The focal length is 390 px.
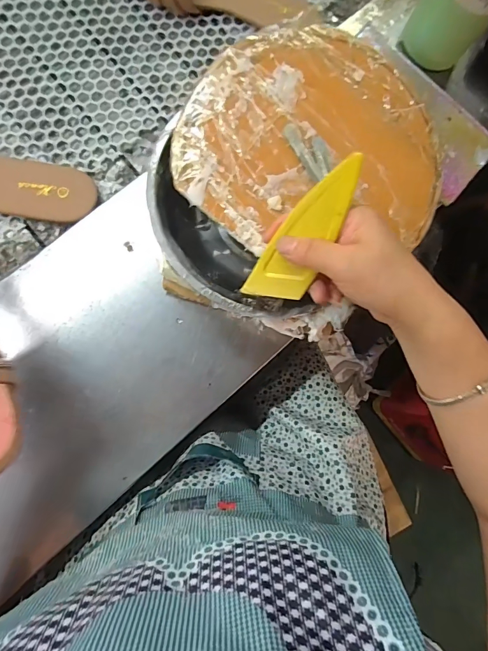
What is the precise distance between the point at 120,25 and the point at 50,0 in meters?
0.086

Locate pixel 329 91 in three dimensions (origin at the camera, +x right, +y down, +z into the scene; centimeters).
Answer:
(8.2, -22.4, 37.0)

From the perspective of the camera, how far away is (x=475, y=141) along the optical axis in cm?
46.8

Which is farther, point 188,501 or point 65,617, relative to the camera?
point 188,501

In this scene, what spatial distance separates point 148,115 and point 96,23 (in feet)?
0.434

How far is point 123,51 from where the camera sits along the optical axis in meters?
0.463

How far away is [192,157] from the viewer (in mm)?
347

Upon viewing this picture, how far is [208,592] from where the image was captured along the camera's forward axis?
22.8cm

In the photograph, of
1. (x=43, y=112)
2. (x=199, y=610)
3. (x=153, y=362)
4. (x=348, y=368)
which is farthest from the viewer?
(x=348, y=368)

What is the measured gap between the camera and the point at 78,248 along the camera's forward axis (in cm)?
40.6

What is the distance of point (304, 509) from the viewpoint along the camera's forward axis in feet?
1.263

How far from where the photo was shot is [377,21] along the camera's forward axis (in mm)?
478

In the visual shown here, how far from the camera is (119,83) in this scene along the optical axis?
1.497 ft

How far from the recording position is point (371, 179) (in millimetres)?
365

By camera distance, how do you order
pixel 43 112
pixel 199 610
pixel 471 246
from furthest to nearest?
pixel 471 246, pixel 43 112, pixel 199 610

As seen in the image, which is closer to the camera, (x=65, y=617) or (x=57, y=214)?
(x=65, y=617)

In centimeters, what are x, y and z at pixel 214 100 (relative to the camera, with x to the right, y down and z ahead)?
(-2.7, -20.7, 35.4)

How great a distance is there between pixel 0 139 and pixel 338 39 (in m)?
0.376

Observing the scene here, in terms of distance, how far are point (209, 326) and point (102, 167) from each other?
225 mm

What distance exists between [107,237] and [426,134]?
13.28 inches

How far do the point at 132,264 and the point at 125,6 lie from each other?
329 mm

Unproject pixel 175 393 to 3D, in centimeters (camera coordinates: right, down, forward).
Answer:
(-7.2, 7.2, 40.4)

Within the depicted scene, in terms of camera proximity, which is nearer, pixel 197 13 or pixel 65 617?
pixel 65 617
